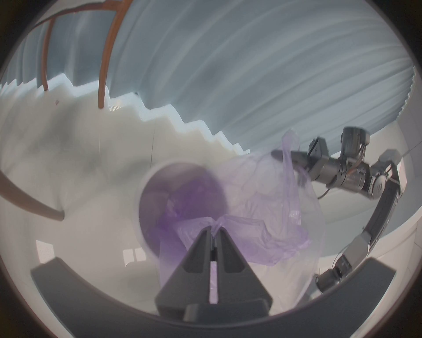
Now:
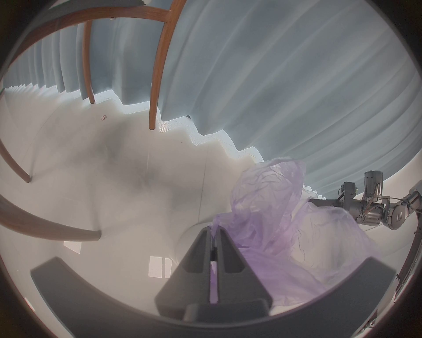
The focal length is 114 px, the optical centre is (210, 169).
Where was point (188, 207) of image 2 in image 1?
[140, 177]
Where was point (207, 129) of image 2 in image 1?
[154, 104]
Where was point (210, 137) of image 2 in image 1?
[157, 111]
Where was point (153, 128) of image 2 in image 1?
[102, 107]
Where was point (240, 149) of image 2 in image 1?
[187, 122]
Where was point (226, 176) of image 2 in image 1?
[175, 147]
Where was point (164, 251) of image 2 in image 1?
[123, 223]
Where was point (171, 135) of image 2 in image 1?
[120, 113]
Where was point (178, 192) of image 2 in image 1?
[129, 165]
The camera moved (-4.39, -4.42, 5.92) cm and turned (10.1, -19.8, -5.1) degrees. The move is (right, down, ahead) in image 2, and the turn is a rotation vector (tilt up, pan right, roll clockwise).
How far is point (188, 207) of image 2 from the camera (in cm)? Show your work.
Same point in image 1: (140, 177)
Lens distortion: too large to triangulate
Depth ≈ 37.3 cm
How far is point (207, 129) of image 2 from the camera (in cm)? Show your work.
Same point in image 1: (154, 104)
Lens distortion: too large to triangulate
Depth ≈ 47.2 cm
